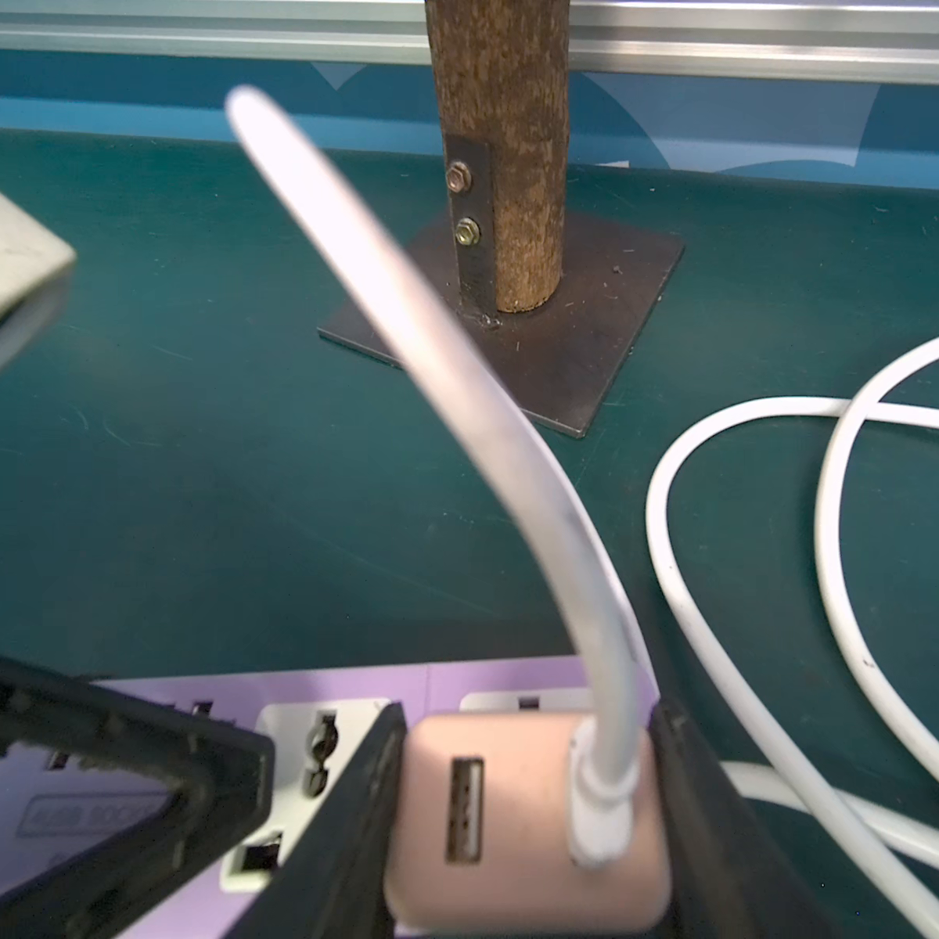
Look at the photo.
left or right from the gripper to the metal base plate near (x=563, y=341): Right.
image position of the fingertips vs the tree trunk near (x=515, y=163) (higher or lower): Lower.
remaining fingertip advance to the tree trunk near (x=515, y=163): 17.1 centimetres.
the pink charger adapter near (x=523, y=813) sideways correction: 0.4 centimetres left.
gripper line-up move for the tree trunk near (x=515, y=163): 0.8 centimetres left and 8.5 centimetres up.
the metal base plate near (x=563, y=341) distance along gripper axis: 16.2 centimetres.
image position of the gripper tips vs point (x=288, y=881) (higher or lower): Higher.
